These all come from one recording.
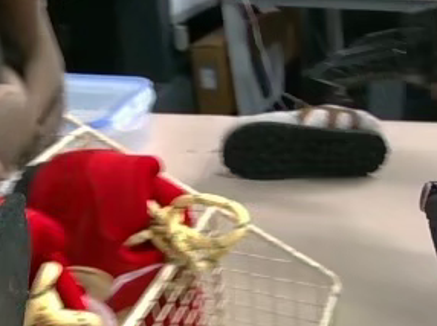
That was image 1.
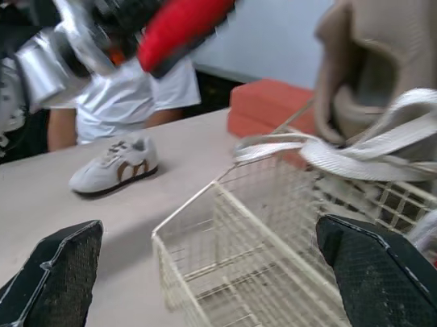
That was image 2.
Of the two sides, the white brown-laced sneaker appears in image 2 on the left.
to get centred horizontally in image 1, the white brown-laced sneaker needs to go left.
